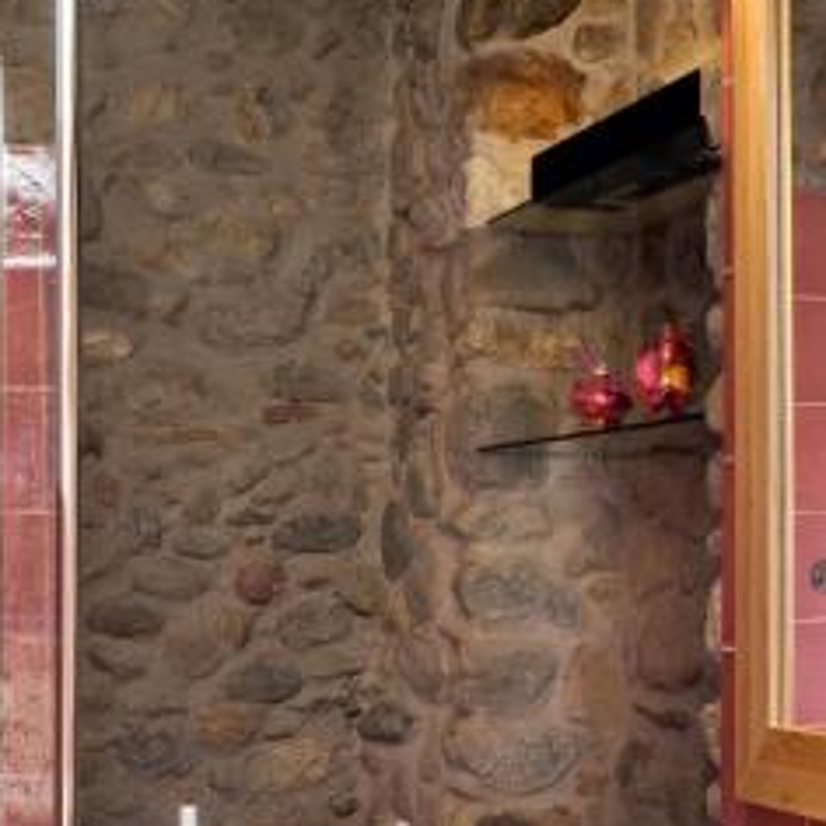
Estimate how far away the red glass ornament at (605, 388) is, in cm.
276.4
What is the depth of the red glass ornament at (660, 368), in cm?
260.2
